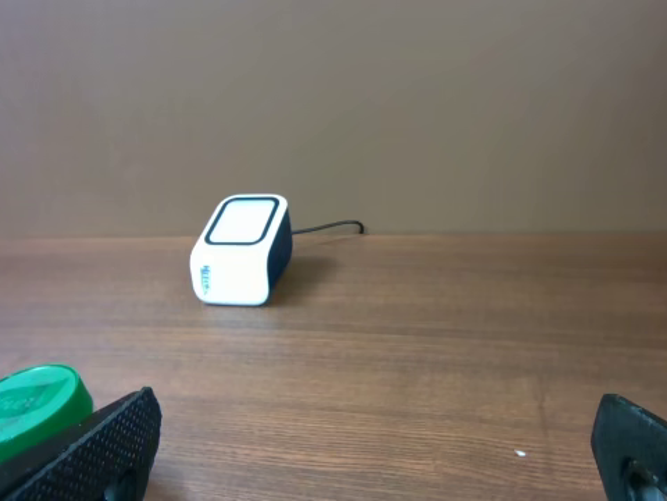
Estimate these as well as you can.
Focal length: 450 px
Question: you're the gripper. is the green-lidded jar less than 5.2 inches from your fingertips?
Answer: No

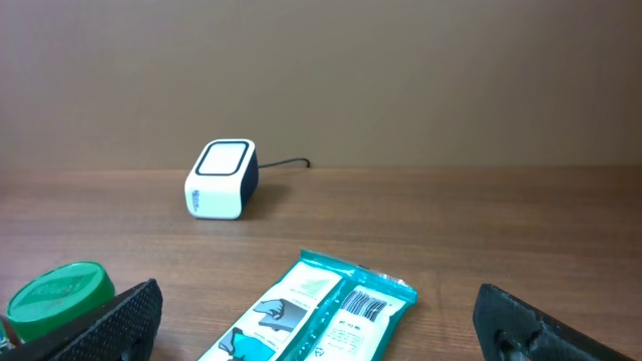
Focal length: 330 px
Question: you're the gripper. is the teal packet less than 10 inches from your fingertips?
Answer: Yes

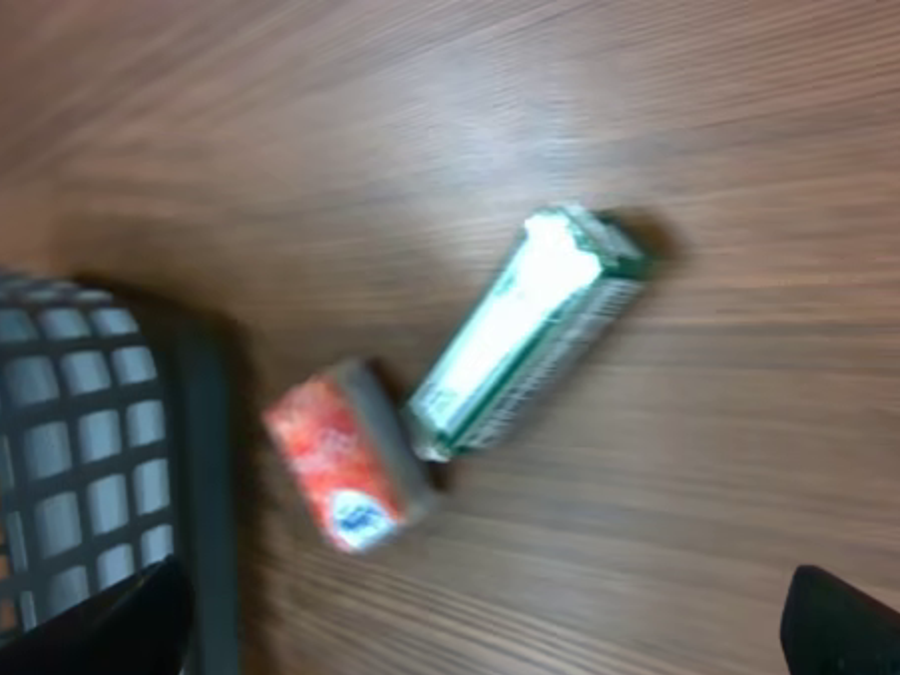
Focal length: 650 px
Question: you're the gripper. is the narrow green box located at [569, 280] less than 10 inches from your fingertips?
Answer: Yes

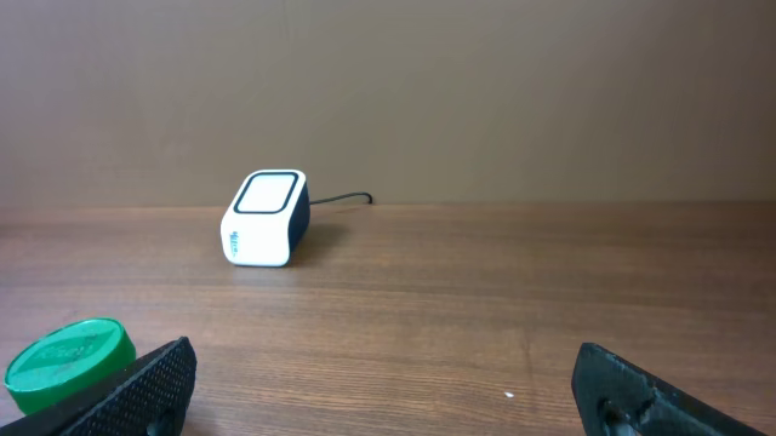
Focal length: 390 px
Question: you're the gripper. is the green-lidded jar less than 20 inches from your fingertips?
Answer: Yes

